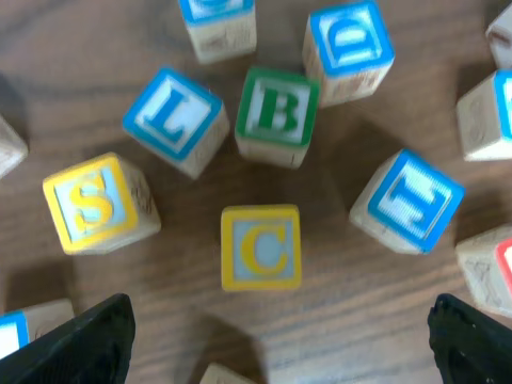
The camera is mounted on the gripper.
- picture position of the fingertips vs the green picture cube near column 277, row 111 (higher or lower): Lower.
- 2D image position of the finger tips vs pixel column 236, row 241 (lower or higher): Lower.
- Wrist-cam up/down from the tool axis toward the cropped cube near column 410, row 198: Up.
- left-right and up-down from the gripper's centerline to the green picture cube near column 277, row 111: 0.0in to the right; 1.6in up.
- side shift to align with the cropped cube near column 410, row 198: 2.0in to the right.
